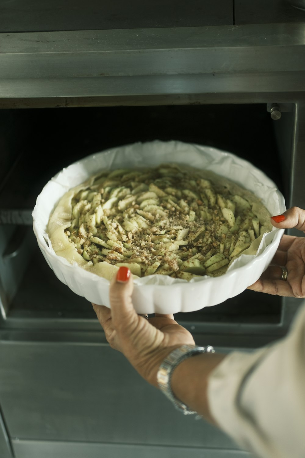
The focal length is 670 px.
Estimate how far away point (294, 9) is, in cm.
76.5
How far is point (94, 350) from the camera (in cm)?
94.6
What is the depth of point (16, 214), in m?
0.90
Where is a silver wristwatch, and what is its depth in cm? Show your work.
Position in the image: (170, 368)
Opposite edges: (168, 399), (187, 345)
Size in pixels = sqrt((187 - 168)^2 + (399 - 345)^2) = 57 px
Physical size: about 5.8 cm
Distance = focal length * physical size / size in pixels = 670 * 5.8 / 57 = 68.2 cm
